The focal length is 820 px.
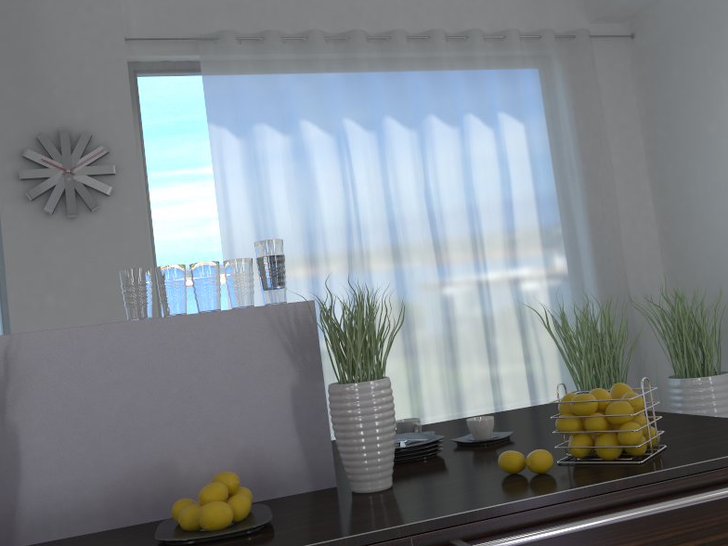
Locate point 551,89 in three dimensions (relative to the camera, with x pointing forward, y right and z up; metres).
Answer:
(5.70, 1.30, 1.27)

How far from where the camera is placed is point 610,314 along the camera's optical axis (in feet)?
17.4

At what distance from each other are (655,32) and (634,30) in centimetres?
23

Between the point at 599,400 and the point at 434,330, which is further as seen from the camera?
the point at 434,330

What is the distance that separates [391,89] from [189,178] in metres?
1.43

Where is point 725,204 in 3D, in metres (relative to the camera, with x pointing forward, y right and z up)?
(5.32, 2.34, 0.44)

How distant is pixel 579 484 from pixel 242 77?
393 centimetres

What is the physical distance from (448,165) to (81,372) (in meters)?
3.90

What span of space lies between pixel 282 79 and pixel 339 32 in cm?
57

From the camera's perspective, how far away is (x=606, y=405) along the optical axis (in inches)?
74.6

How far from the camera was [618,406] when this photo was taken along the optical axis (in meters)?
1.84

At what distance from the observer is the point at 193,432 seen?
6.15ft

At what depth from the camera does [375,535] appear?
58.9 inches

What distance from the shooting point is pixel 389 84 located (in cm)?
537

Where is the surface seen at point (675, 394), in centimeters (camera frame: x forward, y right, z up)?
(519, 195, -76)

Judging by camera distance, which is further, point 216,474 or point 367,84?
point 367,84

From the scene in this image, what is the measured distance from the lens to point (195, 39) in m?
4.97

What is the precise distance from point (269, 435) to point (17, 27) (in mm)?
3618

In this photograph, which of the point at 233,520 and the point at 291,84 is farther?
the point at 291,84

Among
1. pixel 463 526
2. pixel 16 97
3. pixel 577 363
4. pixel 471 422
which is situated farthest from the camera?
pixel 577 363

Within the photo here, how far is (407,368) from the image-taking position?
5.16 metres

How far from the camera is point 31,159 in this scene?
4.49 meters

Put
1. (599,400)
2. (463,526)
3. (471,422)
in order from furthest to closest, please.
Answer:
1. (471,422)
2. (599,400)
3. (463,526)
